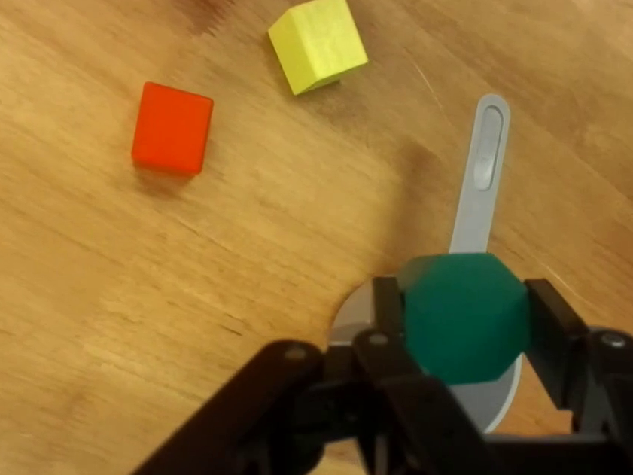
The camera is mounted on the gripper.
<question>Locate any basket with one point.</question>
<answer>No basket visible.</answer>
